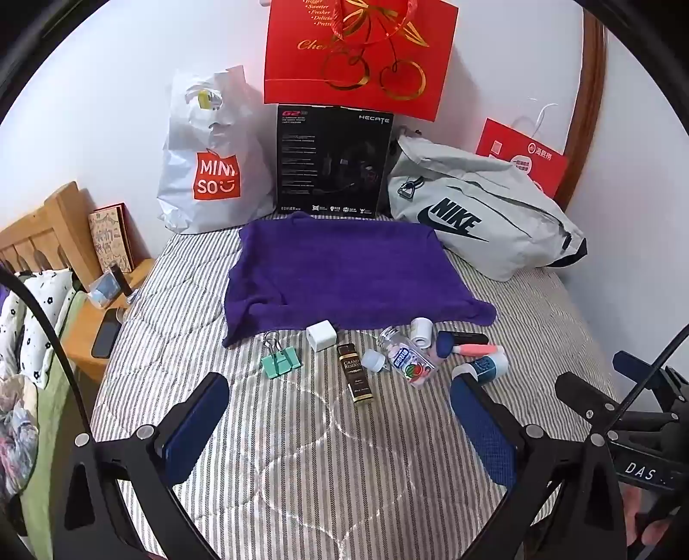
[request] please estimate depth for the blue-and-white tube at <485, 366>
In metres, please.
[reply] 0.283 metres
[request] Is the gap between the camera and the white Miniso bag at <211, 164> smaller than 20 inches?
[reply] yep
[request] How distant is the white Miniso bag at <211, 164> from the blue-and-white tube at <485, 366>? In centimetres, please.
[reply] 49.9 centimetres
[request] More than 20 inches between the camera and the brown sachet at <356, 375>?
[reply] nope
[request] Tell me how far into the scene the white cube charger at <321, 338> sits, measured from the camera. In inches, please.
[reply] 12.1 inches
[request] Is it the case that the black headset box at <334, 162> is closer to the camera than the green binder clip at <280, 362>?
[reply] nope
